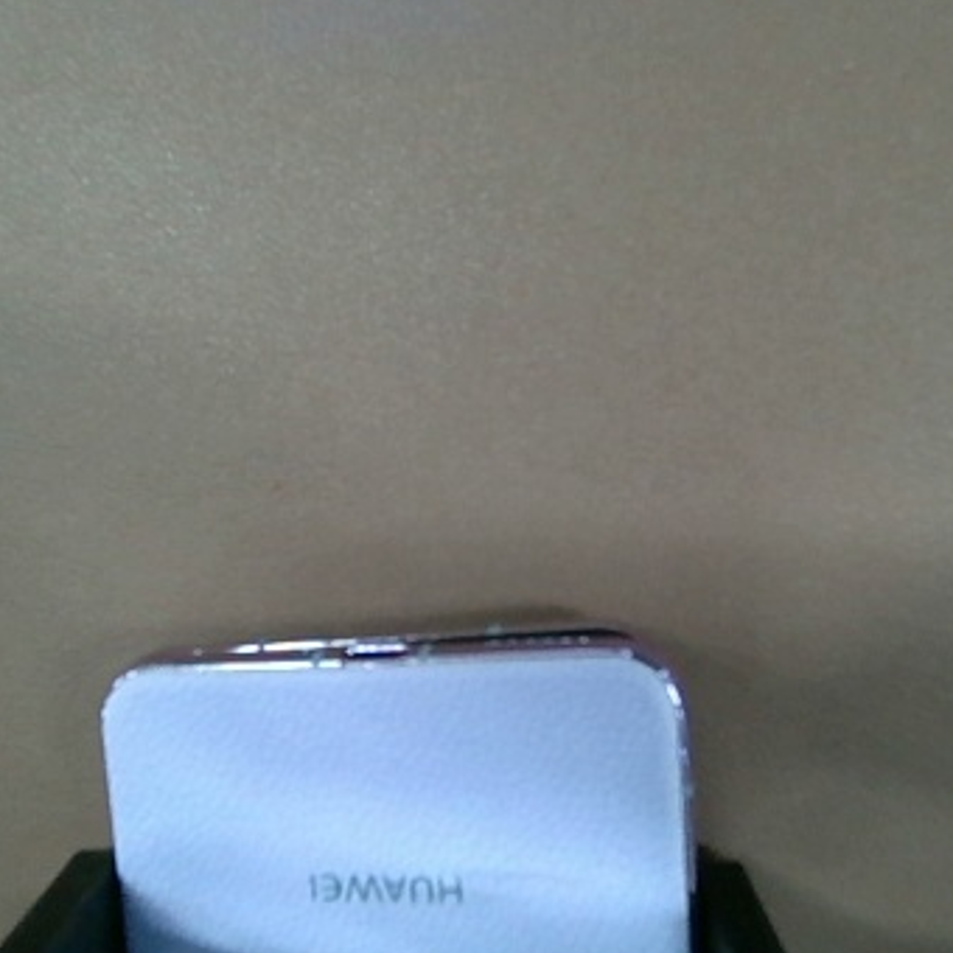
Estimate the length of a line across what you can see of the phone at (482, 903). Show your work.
Real span: about 7.1 cm
Endpoints: (126, 919), (689, 895)
Span in pixels = sqrt((689 - 126)^2 + (919 - 895)^2) = 564 px
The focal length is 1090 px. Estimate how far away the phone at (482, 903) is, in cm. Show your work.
Distance from the camera = focal length * real span / span in pixels = 1090 * 7.1 / 564 = 13.7 cm
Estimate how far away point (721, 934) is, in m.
0.129
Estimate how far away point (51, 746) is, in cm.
15.6
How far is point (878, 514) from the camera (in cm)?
14.7
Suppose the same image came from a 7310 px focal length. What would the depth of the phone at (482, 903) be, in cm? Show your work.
Distance from the camera = focal length * real span / span in pixels = 7310 * 7.1 / 564 = 92.0 cm
